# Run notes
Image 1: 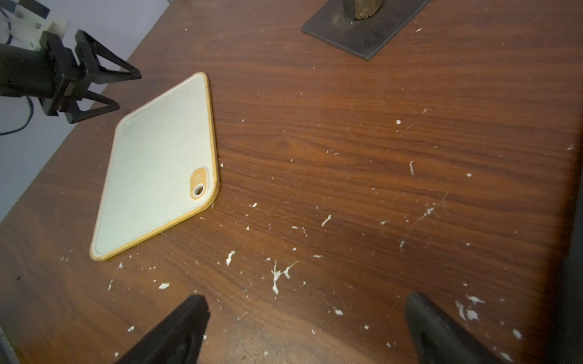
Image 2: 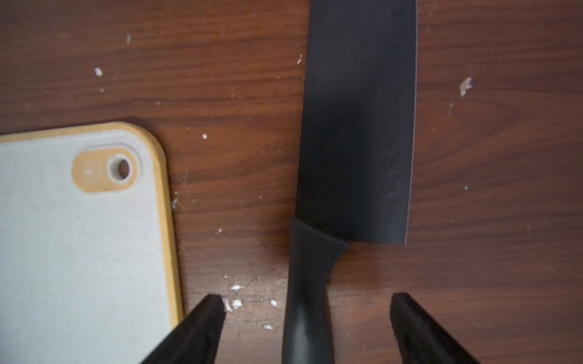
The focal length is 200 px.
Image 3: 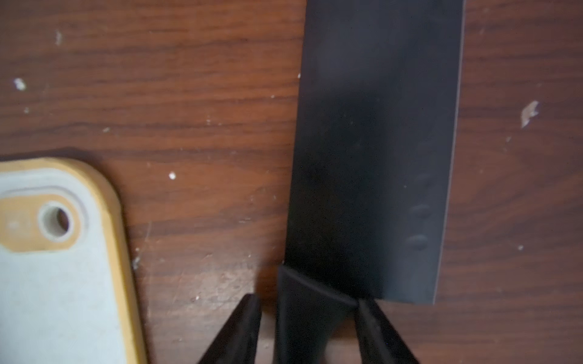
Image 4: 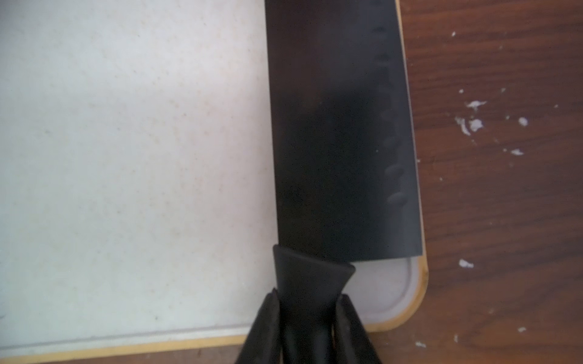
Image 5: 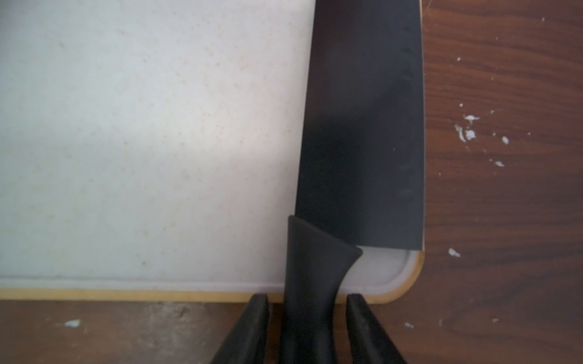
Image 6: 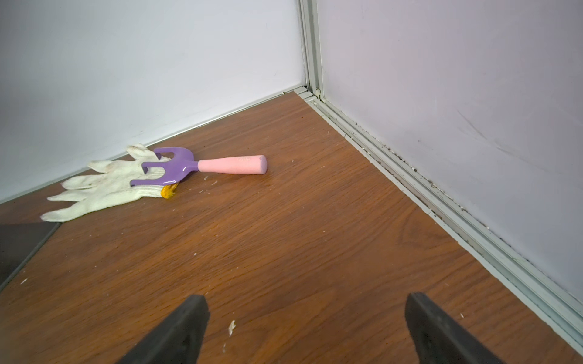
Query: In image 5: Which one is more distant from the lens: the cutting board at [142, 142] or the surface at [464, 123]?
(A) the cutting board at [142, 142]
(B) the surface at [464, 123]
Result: (B) the surface at [464, 123]
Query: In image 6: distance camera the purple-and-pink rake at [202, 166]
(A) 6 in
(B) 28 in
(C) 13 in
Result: (C) 13 in
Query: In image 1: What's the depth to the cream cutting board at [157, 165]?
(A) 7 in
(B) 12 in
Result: (B) 12 in
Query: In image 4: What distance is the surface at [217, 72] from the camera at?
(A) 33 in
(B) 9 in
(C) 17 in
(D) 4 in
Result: (D) 4 in
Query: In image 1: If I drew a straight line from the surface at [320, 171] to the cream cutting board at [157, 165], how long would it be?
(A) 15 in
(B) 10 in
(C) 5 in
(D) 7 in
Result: (B) 10 in
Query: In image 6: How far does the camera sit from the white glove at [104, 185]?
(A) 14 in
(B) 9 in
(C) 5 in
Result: (A) 14 in
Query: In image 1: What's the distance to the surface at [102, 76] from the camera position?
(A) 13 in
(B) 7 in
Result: (A) 13 in
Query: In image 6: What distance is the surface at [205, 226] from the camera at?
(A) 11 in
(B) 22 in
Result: (A) 11 in
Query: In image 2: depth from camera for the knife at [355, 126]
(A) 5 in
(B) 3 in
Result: (A) 5 in
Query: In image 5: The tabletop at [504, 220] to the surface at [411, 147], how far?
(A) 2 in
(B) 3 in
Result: (B) 3 in
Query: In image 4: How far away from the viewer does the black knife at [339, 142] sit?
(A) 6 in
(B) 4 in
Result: (B) 4 in
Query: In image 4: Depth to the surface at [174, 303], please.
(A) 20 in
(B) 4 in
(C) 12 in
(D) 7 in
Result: (B) 4 in
